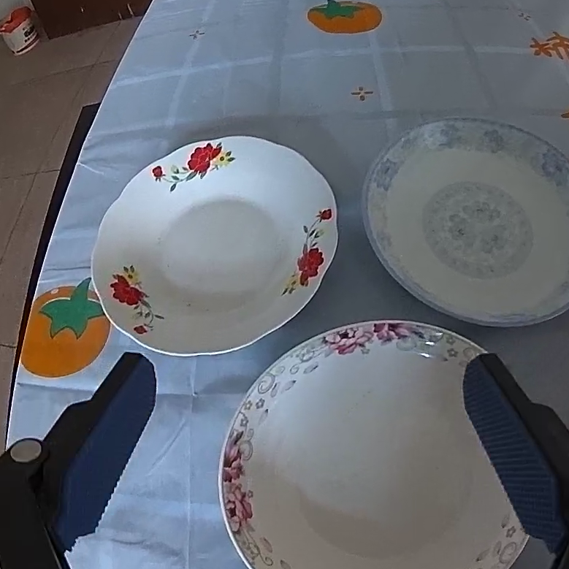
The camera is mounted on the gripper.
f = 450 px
To get to the blue-patterned plate @ (478, 216) in this view, which way must the pink-flowered plate @ (365, 502) slide, left or right?
right
is a 90 mm opening between the fingers wide enough for the red-flowered plate @ (215, 245)?
no
Picture-wise, does getting the blue-patterned plate @ (478, 216) to the pink-flowered plate @ (365, 502) require moving it down or up?
down
